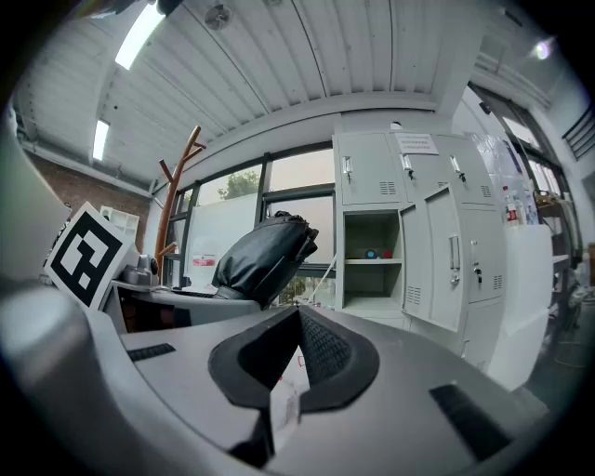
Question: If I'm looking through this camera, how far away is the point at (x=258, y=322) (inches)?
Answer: 3.0 inches.

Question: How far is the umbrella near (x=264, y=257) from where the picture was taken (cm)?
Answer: 14.6 centimetres.

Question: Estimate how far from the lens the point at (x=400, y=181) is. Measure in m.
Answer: 0.530 metres.

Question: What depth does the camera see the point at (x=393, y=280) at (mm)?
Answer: 638 millimetres.

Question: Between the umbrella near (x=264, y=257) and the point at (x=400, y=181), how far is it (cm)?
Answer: 68.0 centimetres.

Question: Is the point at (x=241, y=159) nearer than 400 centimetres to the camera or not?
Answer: Yes.

